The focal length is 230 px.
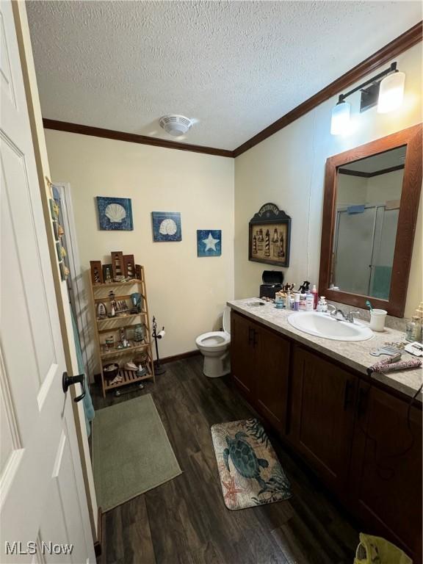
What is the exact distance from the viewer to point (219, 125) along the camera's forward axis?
7.08ft

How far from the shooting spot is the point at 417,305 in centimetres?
133

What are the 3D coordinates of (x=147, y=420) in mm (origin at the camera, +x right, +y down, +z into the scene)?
(-542, 1168, 1943)

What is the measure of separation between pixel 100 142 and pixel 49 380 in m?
2.26

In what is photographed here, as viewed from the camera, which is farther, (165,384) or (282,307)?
(165,384)

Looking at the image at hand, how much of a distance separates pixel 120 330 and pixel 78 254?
0.88m

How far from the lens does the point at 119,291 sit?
2.45m

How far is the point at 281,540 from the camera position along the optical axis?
3.78 feet

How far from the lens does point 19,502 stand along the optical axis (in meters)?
0.46

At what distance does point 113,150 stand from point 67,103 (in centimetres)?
50

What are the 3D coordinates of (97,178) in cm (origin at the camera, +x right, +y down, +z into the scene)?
(-110, -100, 222)

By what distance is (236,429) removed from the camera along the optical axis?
181 cm

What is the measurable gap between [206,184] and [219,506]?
2800mm

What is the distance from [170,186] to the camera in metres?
2.53

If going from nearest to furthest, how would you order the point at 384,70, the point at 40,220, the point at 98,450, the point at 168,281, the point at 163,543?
the point at 40,220, the point at 163,543, the point at 384,70, the point at 98,450, the point at 168,281

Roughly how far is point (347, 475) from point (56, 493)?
132 centimetres

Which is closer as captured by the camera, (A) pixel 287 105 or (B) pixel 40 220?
(B) pixel 40 220

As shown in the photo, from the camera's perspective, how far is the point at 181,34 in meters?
1.22

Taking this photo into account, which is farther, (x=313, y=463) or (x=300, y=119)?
(x=300, y=119)

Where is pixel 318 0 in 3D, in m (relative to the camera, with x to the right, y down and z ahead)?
(0.49, -1.30, 1.06)

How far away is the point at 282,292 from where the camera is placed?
6.64 ft

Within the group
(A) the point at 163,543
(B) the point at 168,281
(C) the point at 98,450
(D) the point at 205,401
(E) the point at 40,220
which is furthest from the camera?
(B) the point at 168,281

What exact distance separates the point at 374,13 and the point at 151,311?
8.84 feet
